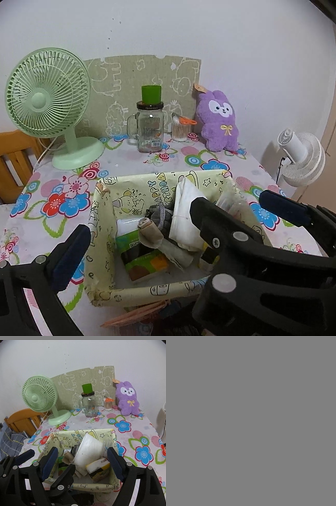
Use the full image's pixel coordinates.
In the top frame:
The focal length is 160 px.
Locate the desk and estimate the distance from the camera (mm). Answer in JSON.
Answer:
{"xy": [128, 160], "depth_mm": 424}

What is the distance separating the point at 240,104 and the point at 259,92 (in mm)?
123

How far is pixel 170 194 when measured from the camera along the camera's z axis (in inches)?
9.46

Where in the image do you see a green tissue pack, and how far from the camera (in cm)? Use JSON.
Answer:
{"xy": [143, 261], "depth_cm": 17.7}

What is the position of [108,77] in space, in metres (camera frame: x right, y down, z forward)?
(-0.184, -0.295, 0.428)

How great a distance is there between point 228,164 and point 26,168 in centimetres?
77.4

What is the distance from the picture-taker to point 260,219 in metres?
0.282

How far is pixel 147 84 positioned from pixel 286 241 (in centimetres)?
57.6

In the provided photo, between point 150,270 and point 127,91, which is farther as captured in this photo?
point 127,91

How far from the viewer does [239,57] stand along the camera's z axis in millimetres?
456

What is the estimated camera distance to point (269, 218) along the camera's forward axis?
0.284m

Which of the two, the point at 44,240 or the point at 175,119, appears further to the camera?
the point at 175,119

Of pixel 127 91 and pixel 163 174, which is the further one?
pixel 127 91

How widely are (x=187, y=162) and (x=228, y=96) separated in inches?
13.73

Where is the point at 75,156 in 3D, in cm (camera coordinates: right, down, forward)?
(-25.9, -3.8, 39.5)

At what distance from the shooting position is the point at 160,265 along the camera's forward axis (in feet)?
0.578

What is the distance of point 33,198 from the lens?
0.278 m

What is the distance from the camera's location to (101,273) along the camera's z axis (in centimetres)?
12.1

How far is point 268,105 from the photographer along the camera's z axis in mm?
599
